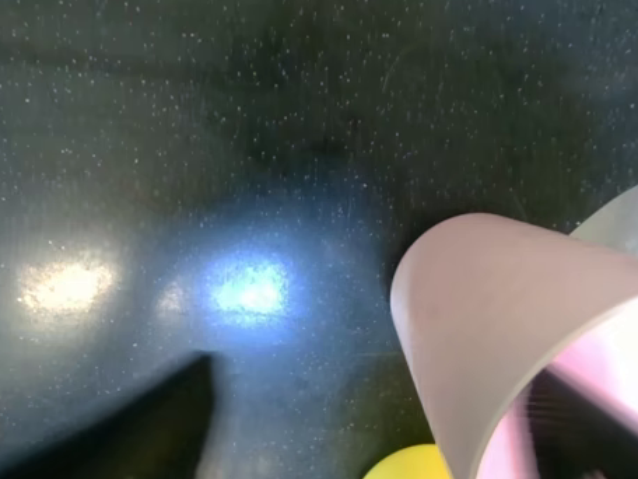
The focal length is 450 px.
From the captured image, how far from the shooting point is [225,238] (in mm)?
145

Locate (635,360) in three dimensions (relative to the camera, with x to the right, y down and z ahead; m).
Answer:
(0.087, 0.033, 0.117)

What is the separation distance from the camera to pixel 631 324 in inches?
4.60

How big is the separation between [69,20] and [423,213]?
116mm

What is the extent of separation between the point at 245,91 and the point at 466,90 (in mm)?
71

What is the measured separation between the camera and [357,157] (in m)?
0.146

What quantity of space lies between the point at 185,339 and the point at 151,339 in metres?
0.010

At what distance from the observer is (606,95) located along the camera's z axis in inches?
6.19

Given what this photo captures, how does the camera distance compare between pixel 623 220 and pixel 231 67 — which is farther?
pixel 623 220

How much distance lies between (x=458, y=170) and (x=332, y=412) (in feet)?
0.344

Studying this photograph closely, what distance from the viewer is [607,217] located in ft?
0.568

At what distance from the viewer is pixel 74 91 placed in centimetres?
12.3

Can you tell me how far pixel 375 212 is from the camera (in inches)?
6.02

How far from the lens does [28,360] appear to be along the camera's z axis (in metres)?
0.144

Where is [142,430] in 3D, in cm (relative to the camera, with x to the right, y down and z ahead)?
(-2.8, 3.0, 7.2)

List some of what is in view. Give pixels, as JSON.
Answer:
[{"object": "pink cup", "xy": [511, 315]}]

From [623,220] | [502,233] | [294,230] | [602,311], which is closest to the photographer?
[602,311]

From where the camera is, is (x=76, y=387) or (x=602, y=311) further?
(x=76, y=387)
